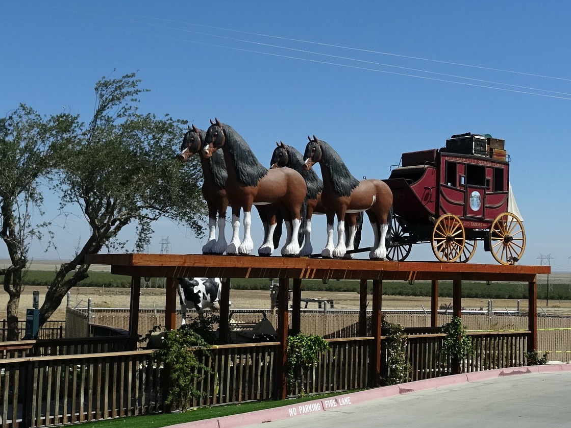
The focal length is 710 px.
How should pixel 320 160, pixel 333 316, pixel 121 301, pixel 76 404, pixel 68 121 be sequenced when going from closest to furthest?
pixel 76 404 → pixel 320 160 → pixel 68 121 → pixel 333 316 → pixel 121 301

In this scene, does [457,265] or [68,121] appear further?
[68,121]

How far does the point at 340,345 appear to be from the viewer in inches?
567

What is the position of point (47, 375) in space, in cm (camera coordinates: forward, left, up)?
(1078, 360, -244)

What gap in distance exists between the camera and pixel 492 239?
58.9 feet

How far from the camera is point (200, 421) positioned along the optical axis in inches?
394

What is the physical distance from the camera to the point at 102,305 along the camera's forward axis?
53.2 metres

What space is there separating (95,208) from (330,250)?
9.33m

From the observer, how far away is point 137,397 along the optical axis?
11.6 metres

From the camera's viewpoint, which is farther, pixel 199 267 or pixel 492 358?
pixel 492 358

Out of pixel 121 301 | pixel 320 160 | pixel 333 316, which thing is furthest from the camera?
pixel 121 301

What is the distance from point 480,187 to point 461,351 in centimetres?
425

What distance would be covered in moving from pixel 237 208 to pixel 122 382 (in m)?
3.81

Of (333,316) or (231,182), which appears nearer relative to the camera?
(231,182)

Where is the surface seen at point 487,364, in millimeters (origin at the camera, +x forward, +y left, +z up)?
(17196, -4859, -3641)

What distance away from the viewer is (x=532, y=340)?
18.0 m

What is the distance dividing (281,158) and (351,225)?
2.64 meters

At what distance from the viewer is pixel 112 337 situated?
13964 mm

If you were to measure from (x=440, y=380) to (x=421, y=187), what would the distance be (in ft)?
14.9

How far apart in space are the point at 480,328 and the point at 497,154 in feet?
31.3

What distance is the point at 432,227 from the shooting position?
17.0 meters

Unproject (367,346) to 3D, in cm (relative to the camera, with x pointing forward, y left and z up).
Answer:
(1491, -171, -277)

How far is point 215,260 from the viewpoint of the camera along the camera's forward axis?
1224 centimetres
